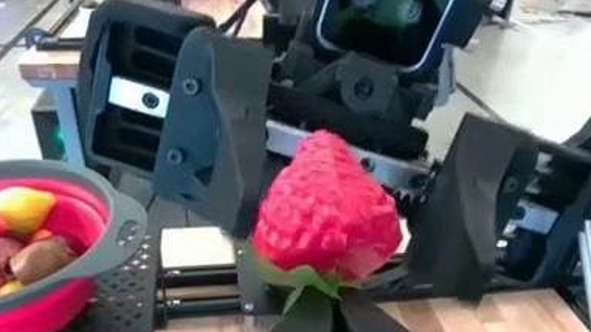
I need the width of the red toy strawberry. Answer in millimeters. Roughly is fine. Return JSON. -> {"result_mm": 30}
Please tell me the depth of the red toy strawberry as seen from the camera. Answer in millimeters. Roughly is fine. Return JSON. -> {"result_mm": 99}
